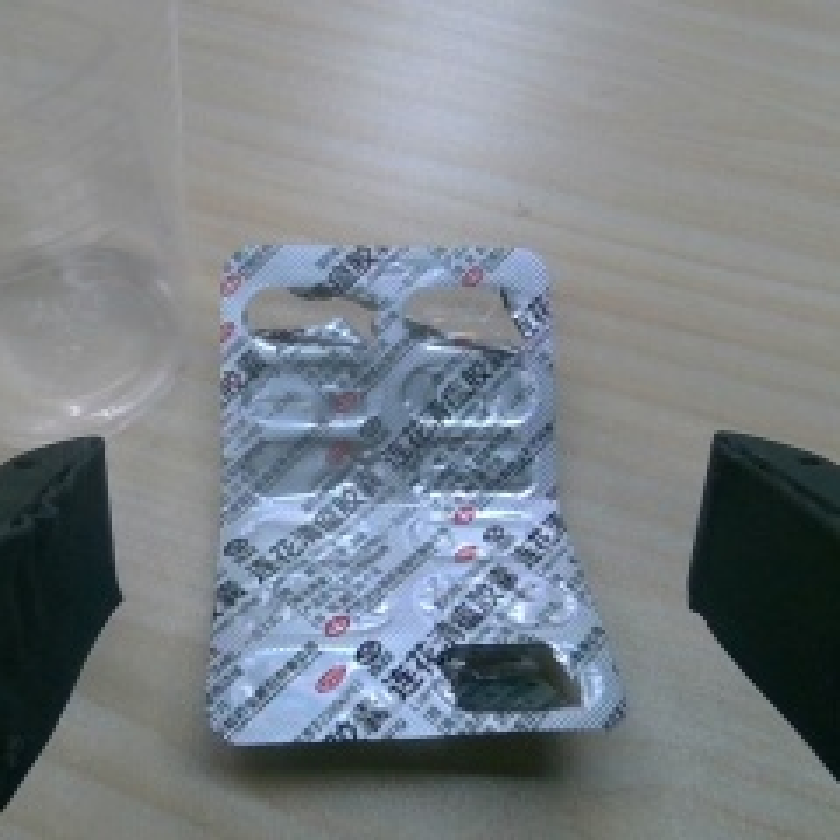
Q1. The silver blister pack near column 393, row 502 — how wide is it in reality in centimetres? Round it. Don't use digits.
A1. five centimetres

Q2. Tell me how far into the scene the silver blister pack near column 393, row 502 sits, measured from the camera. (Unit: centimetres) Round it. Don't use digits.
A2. twelve centimetres

